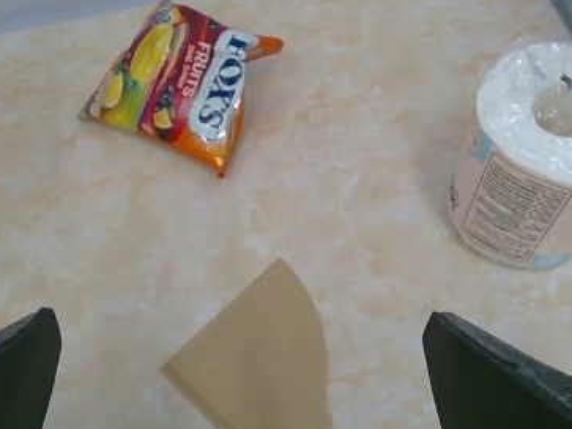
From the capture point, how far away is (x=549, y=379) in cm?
10.3

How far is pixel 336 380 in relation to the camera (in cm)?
40.8

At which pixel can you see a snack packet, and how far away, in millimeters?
(183,79), 494 millimeters

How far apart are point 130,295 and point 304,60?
0.261m

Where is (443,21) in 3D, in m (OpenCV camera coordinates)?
(0.142, -0.174, 0.572)

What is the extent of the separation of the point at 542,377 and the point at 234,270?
0.363 meters

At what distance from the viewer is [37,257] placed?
1.558ft

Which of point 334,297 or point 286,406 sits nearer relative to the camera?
point 286,406

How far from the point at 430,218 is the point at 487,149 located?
0.104m

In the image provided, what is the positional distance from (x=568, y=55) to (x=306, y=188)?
202 millimetres

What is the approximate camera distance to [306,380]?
0.409 m

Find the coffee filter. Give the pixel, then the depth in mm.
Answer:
(254, 365), 417 mm

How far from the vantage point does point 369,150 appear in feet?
1.649

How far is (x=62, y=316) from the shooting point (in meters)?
0.447

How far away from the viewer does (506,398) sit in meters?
0.105

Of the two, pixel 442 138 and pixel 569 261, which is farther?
pixel 442 138

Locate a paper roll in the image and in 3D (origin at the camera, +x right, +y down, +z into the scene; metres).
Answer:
(557, 150), at (0.152, -0.036, 0.355)

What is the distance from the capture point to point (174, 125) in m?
0.491

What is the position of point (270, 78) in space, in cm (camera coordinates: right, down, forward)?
(-1.4, -12.0, 55.2)
